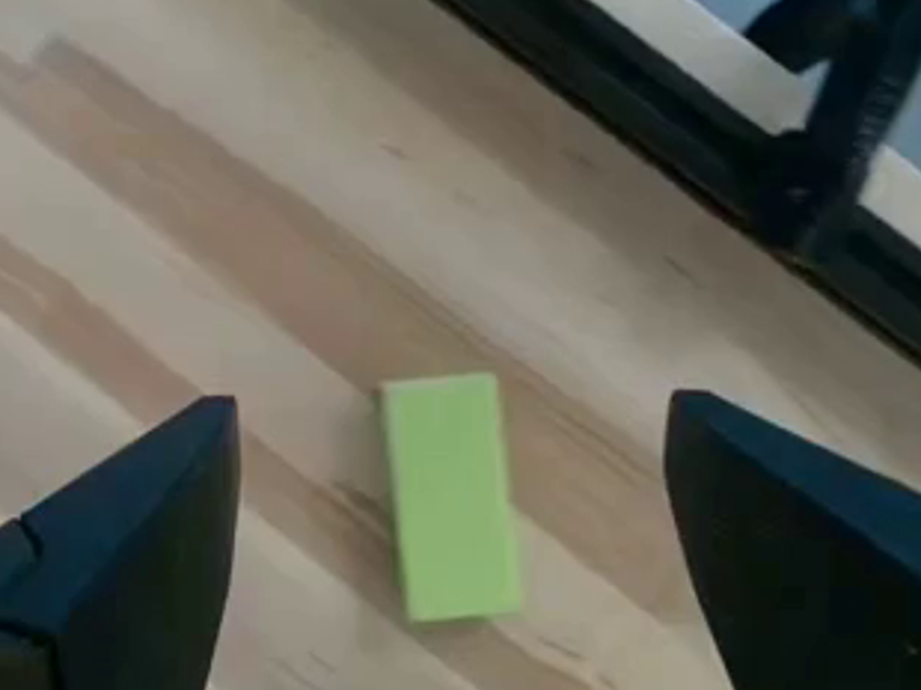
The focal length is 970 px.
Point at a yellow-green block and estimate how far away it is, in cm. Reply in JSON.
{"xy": [444, 501], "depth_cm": 25.2}
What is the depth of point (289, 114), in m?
0.270
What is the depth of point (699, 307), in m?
0.266
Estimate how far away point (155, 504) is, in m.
0.078
